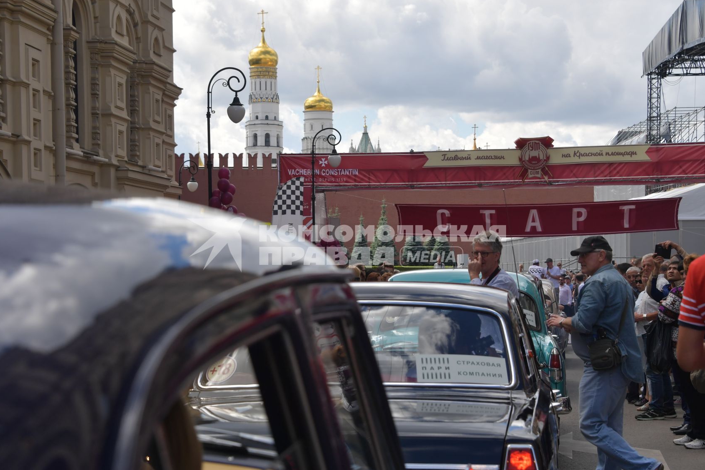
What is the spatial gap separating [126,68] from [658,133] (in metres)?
34.3

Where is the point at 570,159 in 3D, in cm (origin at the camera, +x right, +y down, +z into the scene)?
(865, -298, 3389)

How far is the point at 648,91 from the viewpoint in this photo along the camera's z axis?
52.3 m

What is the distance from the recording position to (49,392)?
2.65ft

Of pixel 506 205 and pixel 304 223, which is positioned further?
pixel 304 223

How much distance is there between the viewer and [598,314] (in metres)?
6.07

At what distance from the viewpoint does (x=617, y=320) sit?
6094mm

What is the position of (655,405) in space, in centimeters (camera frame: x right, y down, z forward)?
(371, 210, 1046)

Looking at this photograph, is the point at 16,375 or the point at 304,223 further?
the point at 304,223

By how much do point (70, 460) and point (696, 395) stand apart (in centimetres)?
894

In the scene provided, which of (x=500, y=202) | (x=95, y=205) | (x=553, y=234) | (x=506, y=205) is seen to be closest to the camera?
(x=95, y=205)

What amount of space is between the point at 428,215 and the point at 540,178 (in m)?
17.9

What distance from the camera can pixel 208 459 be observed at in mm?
1497

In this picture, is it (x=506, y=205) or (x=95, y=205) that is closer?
(x=95, y=205)

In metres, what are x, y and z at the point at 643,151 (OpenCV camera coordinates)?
(11.32, -3.24, 33.29)

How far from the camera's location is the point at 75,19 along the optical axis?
76.9 ft

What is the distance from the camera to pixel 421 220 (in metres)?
16.8

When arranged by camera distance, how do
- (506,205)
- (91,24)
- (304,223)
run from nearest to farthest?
(506,205), (91,24), (304,223)

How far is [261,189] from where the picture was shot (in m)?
78.8

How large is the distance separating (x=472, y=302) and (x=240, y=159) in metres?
74.7

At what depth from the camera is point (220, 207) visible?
21.2m

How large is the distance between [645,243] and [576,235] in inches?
447

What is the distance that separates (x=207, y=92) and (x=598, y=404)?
1691cm
